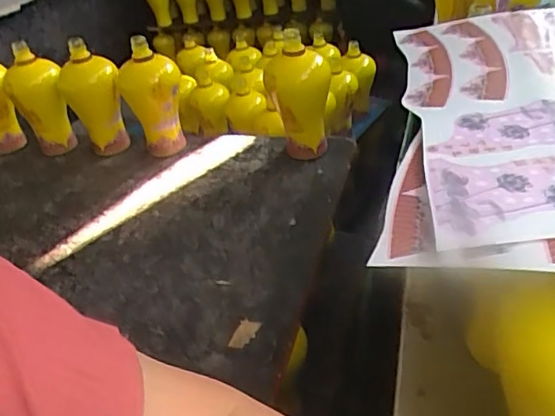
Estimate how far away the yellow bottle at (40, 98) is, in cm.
99.6
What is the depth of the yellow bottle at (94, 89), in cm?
94.3
